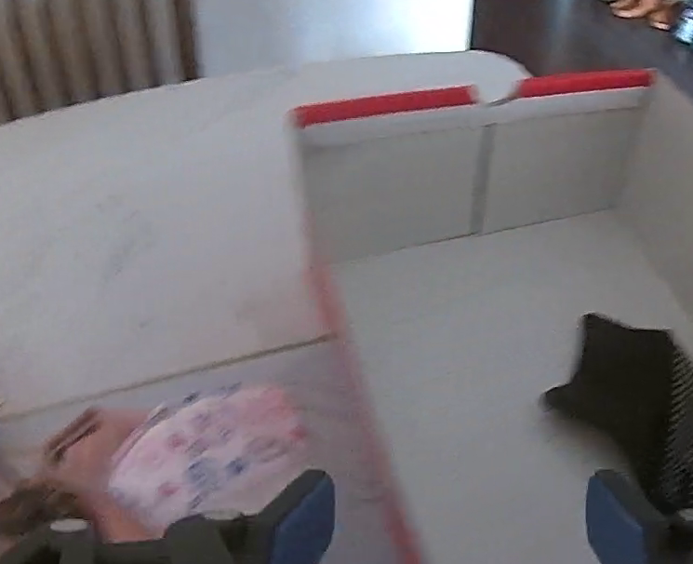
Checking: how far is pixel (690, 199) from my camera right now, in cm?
It's 34.6cm away.
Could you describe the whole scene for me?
An open, pale box with red edges sits on a light-coloured tabletop, with a dark piece of fabric or similar item inside it. To the left of the box lies what looks like a doll in a white outfit with a pink and blue pattern. Two dark gripper fingers with blue pads reach in from the bottom of the view.
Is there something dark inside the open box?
Yes, a dark item is inside.
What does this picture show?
It shows a gripper's view of a light-coloured table with an open red-edged box holding a dark item, and what looks like a doll in patterned clothing beside it.
